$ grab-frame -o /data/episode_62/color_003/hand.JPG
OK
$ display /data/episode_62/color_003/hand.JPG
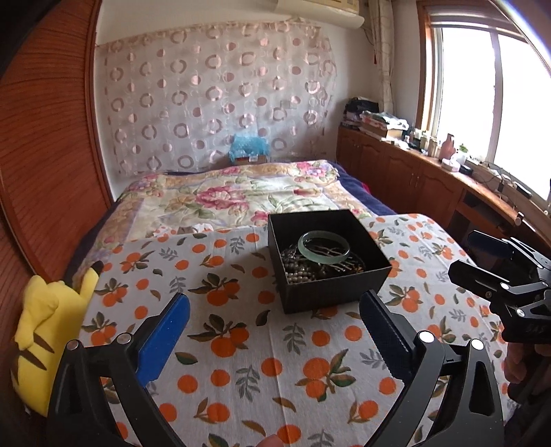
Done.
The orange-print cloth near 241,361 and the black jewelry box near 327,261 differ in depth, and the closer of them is the orange-print cloth.
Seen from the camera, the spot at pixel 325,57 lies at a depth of 59 in.
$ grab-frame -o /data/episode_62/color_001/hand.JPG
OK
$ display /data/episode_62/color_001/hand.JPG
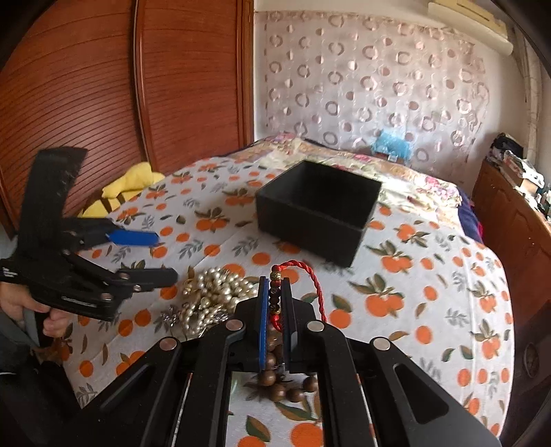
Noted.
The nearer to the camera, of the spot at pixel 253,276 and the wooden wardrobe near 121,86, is the spot at pixel 253,276.
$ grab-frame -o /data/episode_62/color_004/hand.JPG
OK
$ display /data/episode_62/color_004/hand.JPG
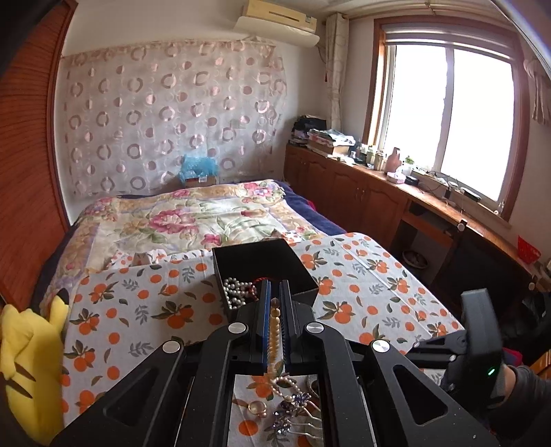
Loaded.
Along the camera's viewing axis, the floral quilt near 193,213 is 44 in out.
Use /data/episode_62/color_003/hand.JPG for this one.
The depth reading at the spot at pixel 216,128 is 69 in.
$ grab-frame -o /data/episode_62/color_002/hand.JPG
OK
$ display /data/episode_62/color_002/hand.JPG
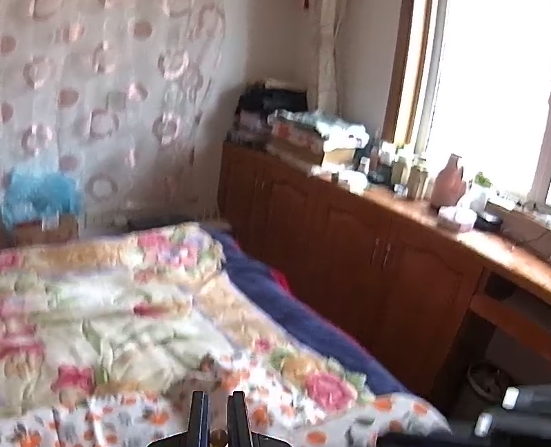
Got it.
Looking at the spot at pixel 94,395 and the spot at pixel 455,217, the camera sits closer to the spot at pixel 94,395.
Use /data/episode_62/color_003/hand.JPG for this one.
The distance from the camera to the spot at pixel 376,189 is 66 in.
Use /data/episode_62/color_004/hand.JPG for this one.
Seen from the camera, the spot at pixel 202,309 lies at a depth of 12 in.
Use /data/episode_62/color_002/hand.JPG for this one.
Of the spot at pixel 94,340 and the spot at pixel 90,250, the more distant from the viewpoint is the spot at pixel 90,250.
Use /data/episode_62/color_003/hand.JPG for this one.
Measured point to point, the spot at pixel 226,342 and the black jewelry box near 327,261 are 6 in apart.
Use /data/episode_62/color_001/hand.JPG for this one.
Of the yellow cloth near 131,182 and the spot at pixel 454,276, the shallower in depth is the spot at pixel 454,276.
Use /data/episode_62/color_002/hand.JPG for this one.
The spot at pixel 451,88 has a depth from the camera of 72 in.
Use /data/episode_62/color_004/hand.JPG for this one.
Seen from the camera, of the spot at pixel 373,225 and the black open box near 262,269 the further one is the spot at pixel 373,225.
